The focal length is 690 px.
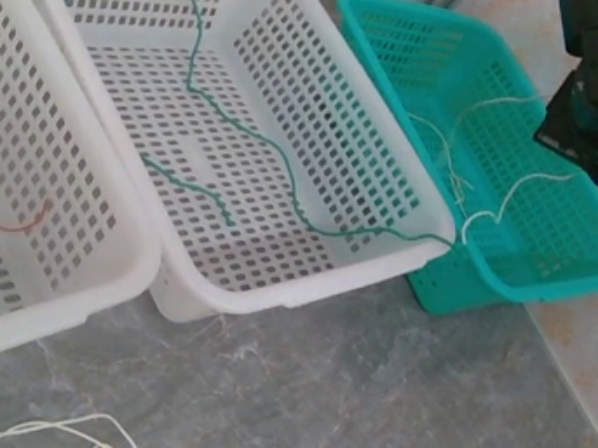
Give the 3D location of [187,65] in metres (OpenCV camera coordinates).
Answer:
(-0.104, -0.148, 0.649)

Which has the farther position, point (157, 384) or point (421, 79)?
point (421, 79)

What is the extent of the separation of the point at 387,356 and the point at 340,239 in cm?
11.1

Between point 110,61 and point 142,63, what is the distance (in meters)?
0.03

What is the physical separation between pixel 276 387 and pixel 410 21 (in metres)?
0.44

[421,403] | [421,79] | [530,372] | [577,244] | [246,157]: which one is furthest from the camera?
[421,79]

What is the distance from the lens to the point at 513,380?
2.156ft

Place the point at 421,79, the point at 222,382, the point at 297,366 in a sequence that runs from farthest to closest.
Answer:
1. the point at 421,79
2. the point at 297,366
3. the point at 222,382

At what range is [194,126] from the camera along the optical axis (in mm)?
609

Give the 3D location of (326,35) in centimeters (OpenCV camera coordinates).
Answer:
(2.5, -16.7, 62.0)

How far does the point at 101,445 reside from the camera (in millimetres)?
416

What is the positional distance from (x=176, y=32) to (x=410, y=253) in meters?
0.32

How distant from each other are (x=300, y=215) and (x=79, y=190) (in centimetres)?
23.9

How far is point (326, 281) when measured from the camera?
446mm

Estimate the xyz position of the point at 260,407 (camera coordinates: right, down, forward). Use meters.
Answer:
(-0.028, 0.133, 0.492)

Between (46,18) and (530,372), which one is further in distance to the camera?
(530,372)

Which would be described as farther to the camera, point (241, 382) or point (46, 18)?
point (241, 382)

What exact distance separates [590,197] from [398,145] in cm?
27.2

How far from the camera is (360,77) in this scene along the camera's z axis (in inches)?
23.79

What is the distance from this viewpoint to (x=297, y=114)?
0.64 metres

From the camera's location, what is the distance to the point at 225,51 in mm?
684

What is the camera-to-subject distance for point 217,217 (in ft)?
1.85

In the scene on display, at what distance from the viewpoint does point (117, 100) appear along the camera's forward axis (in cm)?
57.8
